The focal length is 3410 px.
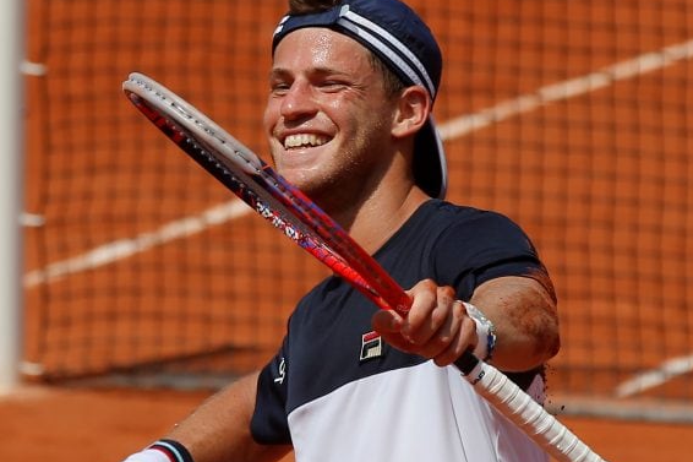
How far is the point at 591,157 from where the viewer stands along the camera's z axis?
93.0ft

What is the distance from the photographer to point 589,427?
18811 mm

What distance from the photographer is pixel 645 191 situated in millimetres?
27092

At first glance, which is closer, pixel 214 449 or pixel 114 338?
pixel 214 449

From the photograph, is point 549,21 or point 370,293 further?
point 549,21

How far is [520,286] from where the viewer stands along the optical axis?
6.67m

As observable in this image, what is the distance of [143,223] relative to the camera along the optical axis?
26635mm

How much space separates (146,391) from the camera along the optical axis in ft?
65.8

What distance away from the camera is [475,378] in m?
6.36

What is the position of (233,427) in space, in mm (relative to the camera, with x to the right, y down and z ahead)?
(-267, 462, 8035)

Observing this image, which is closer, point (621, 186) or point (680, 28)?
point (621, 186)

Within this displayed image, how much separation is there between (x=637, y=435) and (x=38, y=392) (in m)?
3.60

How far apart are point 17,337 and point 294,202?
1297cm

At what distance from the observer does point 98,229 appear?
26399 mm

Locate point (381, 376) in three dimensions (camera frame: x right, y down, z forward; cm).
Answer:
(7, 30, 697)

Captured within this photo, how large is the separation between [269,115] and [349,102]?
224 millimetres

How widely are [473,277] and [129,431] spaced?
38.5ft

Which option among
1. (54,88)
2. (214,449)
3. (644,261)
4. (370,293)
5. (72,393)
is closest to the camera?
(370,293)

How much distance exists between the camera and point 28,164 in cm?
2921

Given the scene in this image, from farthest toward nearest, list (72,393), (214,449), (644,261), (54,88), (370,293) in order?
(54,88), (644,261), (72,393), (214,449), (370,293)

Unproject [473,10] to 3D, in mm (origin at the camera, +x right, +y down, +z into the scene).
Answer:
(1266, -2201, 34055)

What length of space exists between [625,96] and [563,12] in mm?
3878

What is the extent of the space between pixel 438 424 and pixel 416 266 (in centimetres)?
36
